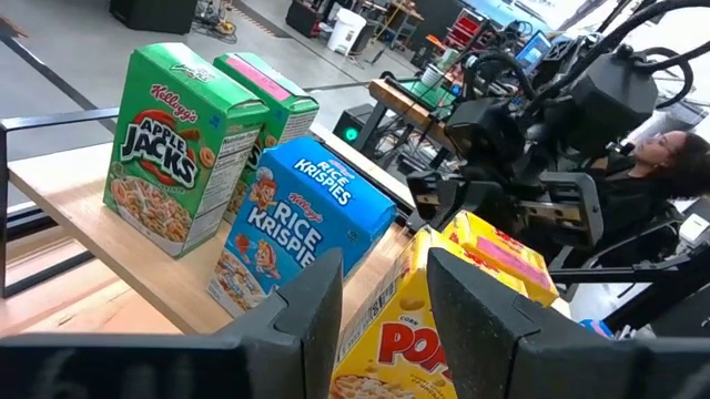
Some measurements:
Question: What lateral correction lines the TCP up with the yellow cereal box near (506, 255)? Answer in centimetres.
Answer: Right by 7.7 centimetres

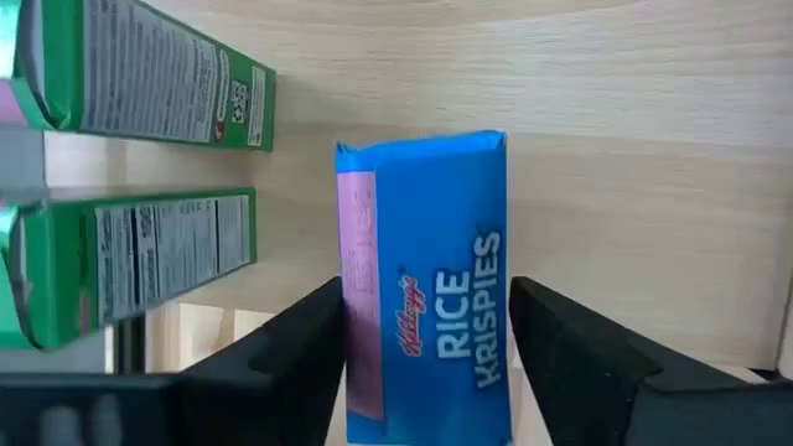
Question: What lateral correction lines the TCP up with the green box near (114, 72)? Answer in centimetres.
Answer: Left by 8.6 centimetres

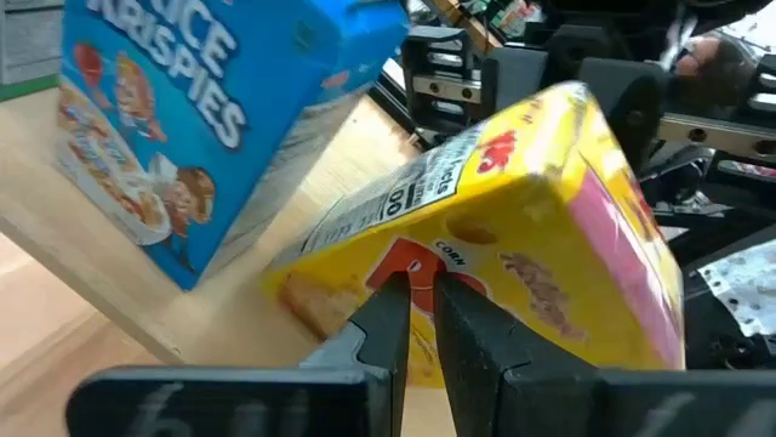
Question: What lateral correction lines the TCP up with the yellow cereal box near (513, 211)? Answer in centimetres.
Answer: Right by 1.8 centimetres

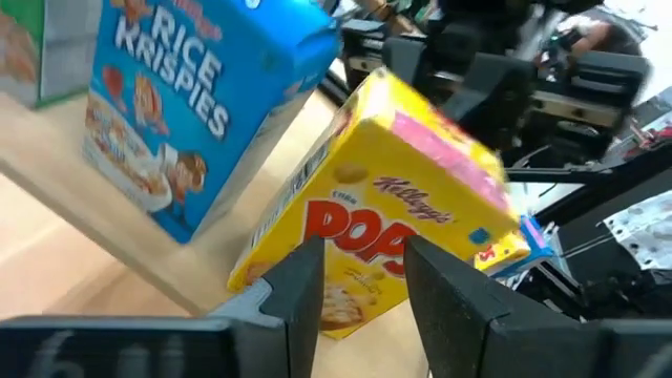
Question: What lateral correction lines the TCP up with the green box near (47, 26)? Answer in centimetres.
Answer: Left by 13.8 centimetres

